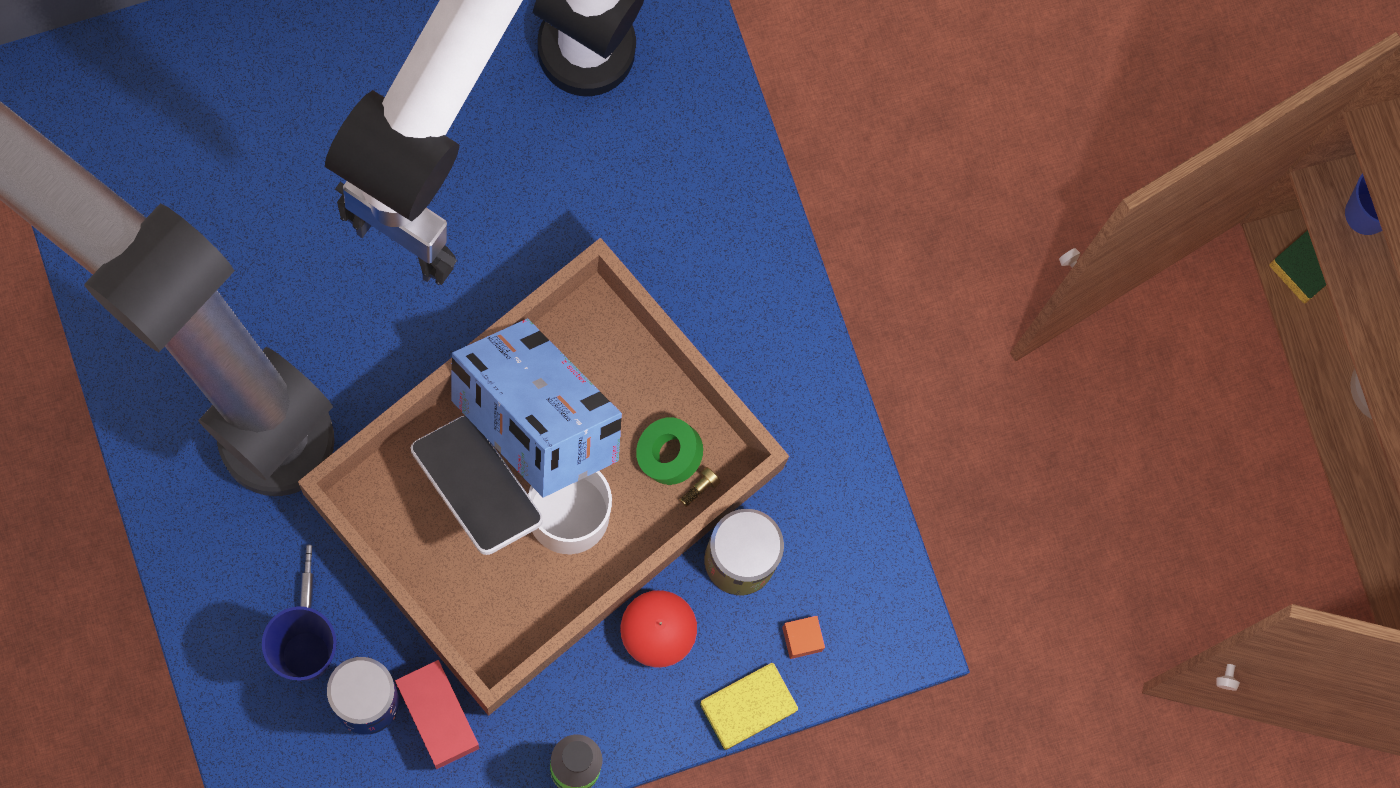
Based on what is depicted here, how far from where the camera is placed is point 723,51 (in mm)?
3184

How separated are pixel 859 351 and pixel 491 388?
3.573 ft

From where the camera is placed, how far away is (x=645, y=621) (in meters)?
2.981

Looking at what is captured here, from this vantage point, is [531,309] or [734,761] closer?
[531,309]

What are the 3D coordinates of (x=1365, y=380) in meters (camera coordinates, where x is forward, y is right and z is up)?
(3.722, 0.839, 0.017)

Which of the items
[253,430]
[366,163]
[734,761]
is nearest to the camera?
[366,163]

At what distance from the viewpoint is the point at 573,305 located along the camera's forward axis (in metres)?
3.114

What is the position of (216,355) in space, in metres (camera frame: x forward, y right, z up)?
(2.723, -0.446, 0.036)

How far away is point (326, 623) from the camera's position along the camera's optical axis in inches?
115.53

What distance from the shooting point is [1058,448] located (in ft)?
12.959

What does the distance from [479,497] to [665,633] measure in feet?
0.763

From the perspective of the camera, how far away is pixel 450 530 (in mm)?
3057

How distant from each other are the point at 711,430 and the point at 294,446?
0.448 m

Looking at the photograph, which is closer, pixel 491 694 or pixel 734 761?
pixel 491 694

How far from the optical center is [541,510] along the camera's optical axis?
3.062 m

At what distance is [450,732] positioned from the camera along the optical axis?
2968 millimetres

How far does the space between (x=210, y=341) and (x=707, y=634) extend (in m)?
0.649
